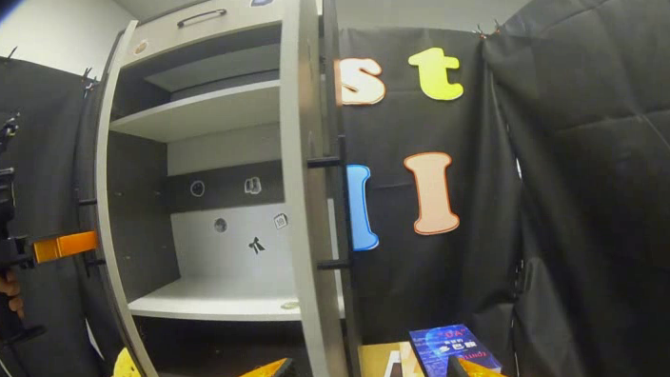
the surface at [618, 168] vs the surface at [451, 310] nearer camera - the surface at [618, 168]
camera depth of the surface at [294, 170] - 10.7 centimeters
the surface at [219, 81]-to-surface at [502, 29] depth gap - 8.0 centimeters
the surface at [442, 45] depth value - 51.6 centimeters
real distance the surface at [502, 29] to the surface at [294, 170] - 55.5 centimeters
the surface at [382, 208] depth - 48.7 centimeters
